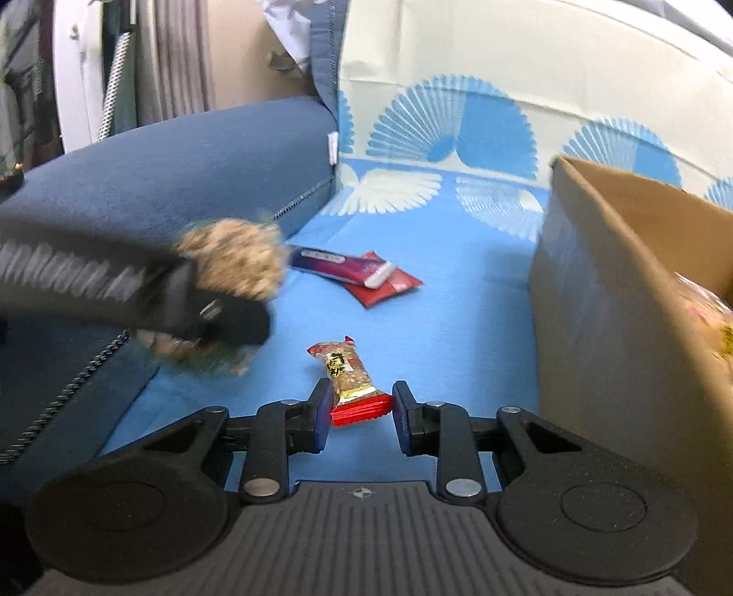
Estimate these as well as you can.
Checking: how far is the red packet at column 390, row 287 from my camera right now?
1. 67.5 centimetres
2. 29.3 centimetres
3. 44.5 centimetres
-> 2.
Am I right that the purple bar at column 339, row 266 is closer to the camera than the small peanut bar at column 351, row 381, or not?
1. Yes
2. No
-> 2.
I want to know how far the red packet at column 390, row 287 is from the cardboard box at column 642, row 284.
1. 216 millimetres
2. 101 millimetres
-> 1.
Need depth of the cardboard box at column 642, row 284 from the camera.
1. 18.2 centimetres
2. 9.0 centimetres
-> 2.
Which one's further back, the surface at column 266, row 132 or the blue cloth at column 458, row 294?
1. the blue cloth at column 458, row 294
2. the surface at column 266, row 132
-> 2.
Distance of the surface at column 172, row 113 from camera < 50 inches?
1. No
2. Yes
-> 2.
